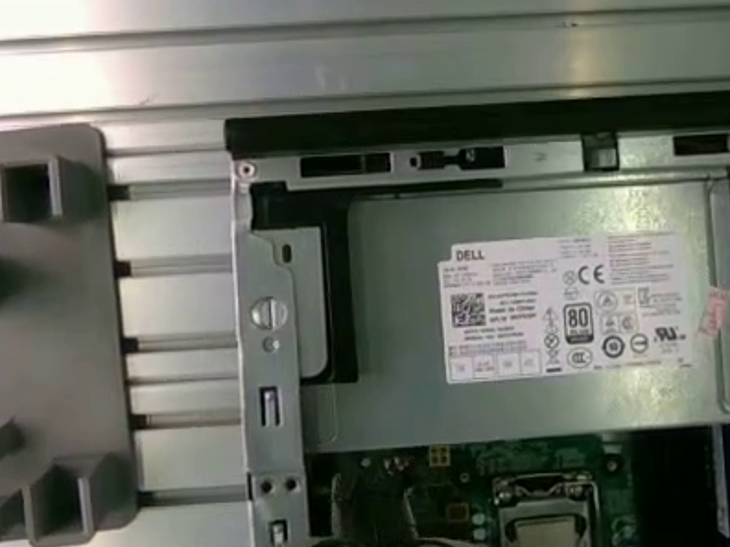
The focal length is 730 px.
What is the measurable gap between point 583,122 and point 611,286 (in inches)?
2.04

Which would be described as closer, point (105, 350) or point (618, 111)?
point (618, 111)

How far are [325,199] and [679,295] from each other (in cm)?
11.4

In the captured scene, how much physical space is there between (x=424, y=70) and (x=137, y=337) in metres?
0.204

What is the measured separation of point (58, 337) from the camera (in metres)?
0.366

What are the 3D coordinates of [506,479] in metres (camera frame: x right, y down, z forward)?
(0.069, 0.101, 0.373)

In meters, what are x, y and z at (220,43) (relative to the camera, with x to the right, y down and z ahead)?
(-0.075, -0.120, 0.369)

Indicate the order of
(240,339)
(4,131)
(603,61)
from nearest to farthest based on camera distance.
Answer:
(240,339)
(4,131)
(603,61)

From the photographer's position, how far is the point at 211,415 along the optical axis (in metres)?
0.381

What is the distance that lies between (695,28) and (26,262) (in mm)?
371

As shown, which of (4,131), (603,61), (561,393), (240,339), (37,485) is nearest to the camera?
(240,339)

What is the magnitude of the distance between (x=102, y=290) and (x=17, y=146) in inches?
3.37

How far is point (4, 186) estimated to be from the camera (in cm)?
32.5

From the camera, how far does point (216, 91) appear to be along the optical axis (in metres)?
0.371

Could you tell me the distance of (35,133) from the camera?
0.360 m

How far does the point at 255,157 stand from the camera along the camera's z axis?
21.0 centimetres

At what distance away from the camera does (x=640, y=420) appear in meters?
0.234

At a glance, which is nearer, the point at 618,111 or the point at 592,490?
the point at 618,111

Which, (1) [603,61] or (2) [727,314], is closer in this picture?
(2) [727,314]

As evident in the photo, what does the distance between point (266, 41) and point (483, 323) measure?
0.216 m

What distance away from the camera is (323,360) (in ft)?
0.700

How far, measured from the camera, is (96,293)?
36.7 centimetres

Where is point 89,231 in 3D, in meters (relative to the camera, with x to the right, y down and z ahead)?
(-0.141, -0.022, 0.365)
